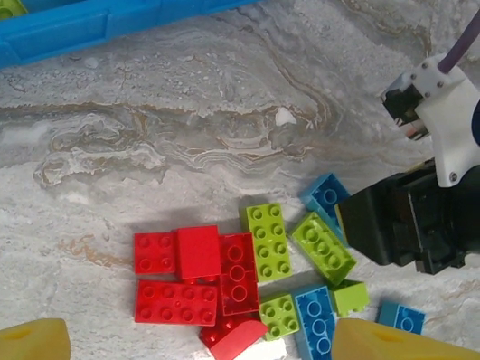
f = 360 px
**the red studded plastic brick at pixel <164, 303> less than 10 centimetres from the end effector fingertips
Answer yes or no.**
No.

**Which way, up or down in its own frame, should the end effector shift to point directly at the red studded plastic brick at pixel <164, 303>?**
In gripper coordinates, the vertical direction toward the red studded plastic brick at pixel <164, 303> is down.

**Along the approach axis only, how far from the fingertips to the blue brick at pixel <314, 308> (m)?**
Approx. 0.168 metres.

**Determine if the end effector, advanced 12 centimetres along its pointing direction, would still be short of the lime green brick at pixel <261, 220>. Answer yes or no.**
Yes.

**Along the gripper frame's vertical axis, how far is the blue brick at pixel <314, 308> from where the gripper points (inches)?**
For the arm to point straight at the blue brick at pixel <314, 308>, its up/down shift in the gripper's own frame is 5.5 inches down.

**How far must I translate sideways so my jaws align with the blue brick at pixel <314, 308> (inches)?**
Roughly 3.9 inches to the right for the blue brick at pixel <314, 308>.

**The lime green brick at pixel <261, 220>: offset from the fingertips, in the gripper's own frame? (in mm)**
The fingertips will meet the lime green brick at pixel <261, 220> after a gripper-frame move of 52 millimetres to the right, 68 millimetres down and 195 millimetres forward.

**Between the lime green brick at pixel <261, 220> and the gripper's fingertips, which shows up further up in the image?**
In the image, the lime green brick at pixel <261, 220> appears further up.

